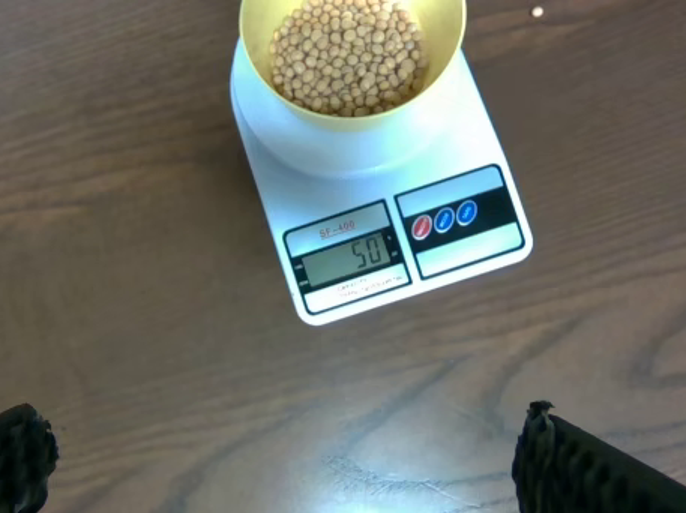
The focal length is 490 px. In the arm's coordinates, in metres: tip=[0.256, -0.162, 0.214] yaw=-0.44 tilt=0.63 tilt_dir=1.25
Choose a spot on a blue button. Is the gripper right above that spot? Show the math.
Blue button: pixel (470, 209)
Where the gripper would land: (316, 381)
Offset right in the image ≈ 0.096 m
Offset up in the image ≈ 0.105 m
Image right, in the arm's axes = (cos(yaw), sin(yaw)) = (cos(-0.44), sin(-0.44)) = (0.905, -0.426)
Image up, in the arm's axes = (-sin(yaw), cos(yaw)) = (0.426, 0.905)
Move = offset right × image right + offset up × image up = 0.096 × (0.905, -0.426) + 0.105 × (0.426, 0.905) = (0.132, 0.054) m
New position = tip + move = (0.256, -0.162) + (0.132, 0.054) = (0.388, -0.108) m
Length of the move = √(0.132² + 0.054²) = 0.143 m
Lined up (within 0.02 m)? 0.143 ≥ 0.02, so no
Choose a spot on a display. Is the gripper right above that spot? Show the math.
Display: pixel (353, 257)
Where the gripper would land: (316, 381)
Offset right in the image ≈ 0.024 m
Offset up in the image ≈ 0.076 m
Image right, in the arm's axes = (cos(yaw), sin(yaw)) = (cos(-0.44), sin(-0.44)) = (0.905, -0.426)
Image up, in the arm's axes = (-sin(yaw), cos(yaw)) = (0.426, 0.905)
Move = offset right × image right + offset up × image up = 0.024 × (0.905, -0.426) + 0.076 × (0.426, 0.905) = (0.054, 0.059) m
New position = tip + move = (0.256, -0.162) + (0.054, 0.059) = (0.310, -0.103) m
Length of the move = √(0.054² + 0.059²) = 0.080 m
Lined up (within 0.02 m)? 0.080 ≥ 0.02, so no
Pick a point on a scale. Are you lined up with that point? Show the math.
Scale: pixel (394, 204)
Where the gripper would land: (316, 381)
Offset right in the image ≈ 0.050 m
Offset up in the image ≈ 0.108 m
Image right, in the arm's axes = (cos(yaw), sin(yaw)) = (cos(-0.44), sin(-0.44)) = (0.905, -0.426)
Image up, in the arm's axes = (-sin(yaw), cos(yaw)) = (0.426, 0.905)
Move = offset right × image right + offset up × image up = 0.050 × (0.905, -0.426) + 0.108 × (0.426, 0.905) = (0.091, 0.076) m
New position = tip + move = (0.256, -0.162) + (0.091, 0.076) = (0.347, -0.086) m
Length of the move = √(0.091² + 0.076²) = 0.119 m
Lined up (within 0.02 m)? 0.119 ≥ 0.02, so no
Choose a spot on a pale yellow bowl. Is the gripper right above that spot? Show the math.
Pale yellow bowl: pixel (451, 21)
Where the gripper would land: (316, 381)
Offset right in the image ≈ 0.076 m
Offset up in the image ≈ 0.194 m
Image right, in the arm's axes = (cos(yaw), sin(yaw)) = (cos(-0.44), sin(-0.44)) = (0.905, -0.426)
Image up, in the arm's axes = (-sin(yaw), cos(yaw)) = (0.426, 0.905)
Move = offset right × image right + offset up × image up = 0.076 × (0.905, -0.426) + 0.194 × (0.426, 0.905) = (0.151, 0.143) m
New position = tip + move = (0.256, -0.162) + (0.151, 0.143) = (0.407, -0.019) m
Length of the move = √(0.151² + 0.143²) = 0.208 m
Lined up (within 0.02 m)? 0.208 ≥ 0.02, so no
